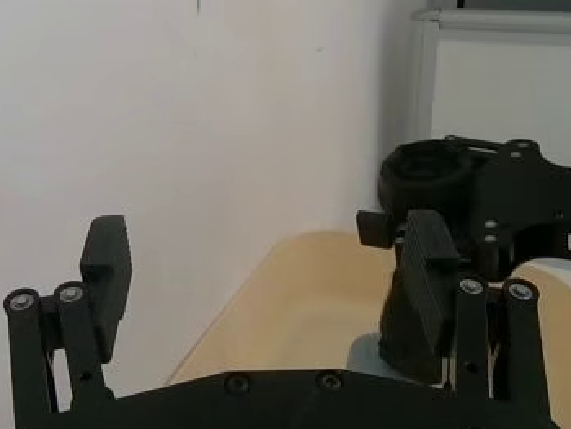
(1) Quick one: the point at x=214, y=88 or the point at x=353, y=323, which is farther out from the camera? Reply in plain English.
Solution: The point at x=353, y=323 is further.
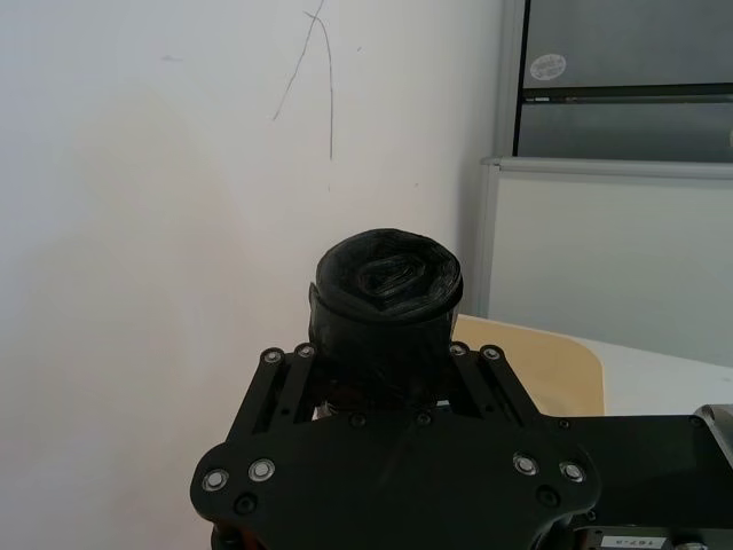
(2) Quick one: the point at x=393, y=444 or the point at x=54, y=515, which is farther out from the camera? Reply in plain English.
Solution: The point at x=54, y=515 is further.
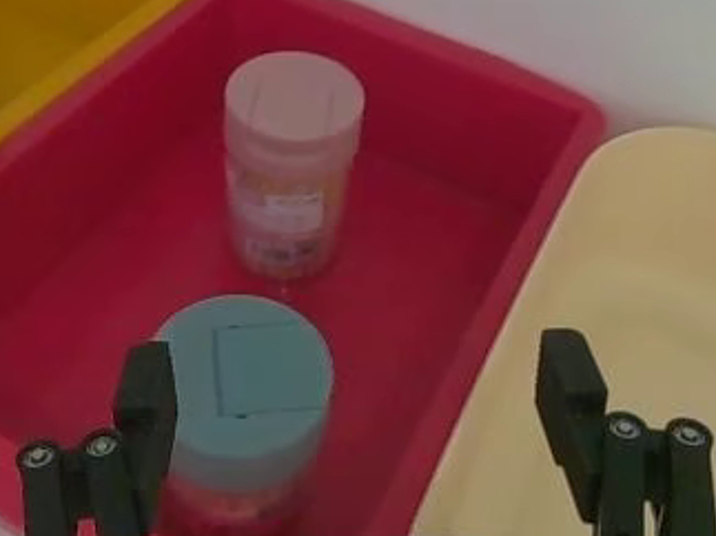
(3) Quick one: the point at x=111, y=499 or the point at x=211, y=167, which is farther out from the camera? Reply in plain English.
Solution: The point at x=211, y=167 is further.
